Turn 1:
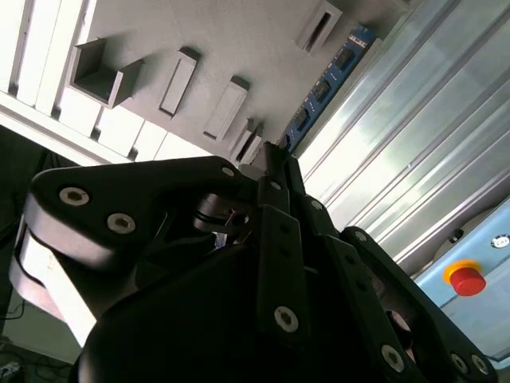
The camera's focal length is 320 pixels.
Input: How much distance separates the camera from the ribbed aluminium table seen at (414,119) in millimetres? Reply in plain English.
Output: The ribbed aluminium table seen at (414,119) sits about 283 millimetres away.
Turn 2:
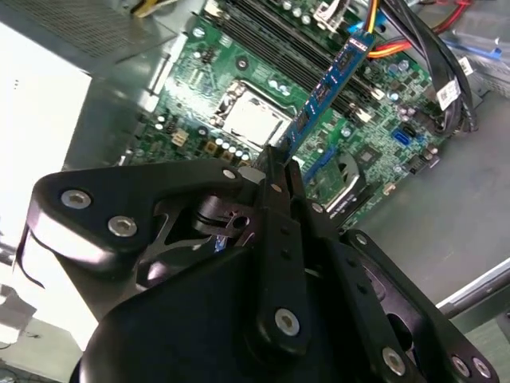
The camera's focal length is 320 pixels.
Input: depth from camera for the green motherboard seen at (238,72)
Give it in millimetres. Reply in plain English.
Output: It's 276 millimetres away.
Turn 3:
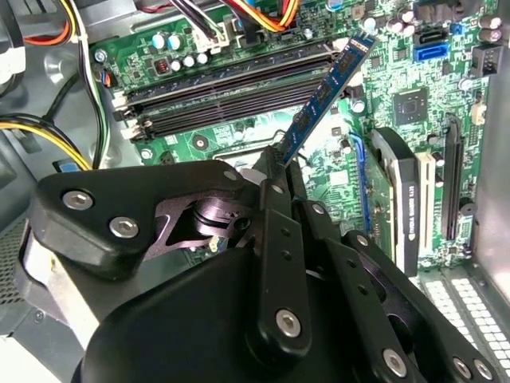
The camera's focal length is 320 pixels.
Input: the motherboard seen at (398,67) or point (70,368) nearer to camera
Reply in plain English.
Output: Point (70,368) is closer.
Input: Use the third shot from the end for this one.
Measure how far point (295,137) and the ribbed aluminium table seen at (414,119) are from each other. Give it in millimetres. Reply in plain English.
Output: Looks like 178 millimetres.
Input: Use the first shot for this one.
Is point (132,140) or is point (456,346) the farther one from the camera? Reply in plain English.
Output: The more distant is point (132,140).
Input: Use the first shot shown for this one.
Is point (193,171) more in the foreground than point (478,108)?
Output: Yes
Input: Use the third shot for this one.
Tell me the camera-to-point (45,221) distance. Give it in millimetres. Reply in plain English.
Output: It's 68 millimetres away.
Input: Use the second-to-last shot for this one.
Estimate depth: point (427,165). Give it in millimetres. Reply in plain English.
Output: 300 millimetres from the camera.
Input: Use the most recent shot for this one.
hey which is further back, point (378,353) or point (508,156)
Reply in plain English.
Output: That would be point (508,156).
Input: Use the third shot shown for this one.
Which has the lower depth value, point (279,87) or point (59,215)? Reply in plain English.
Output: I'd say point (59,215).
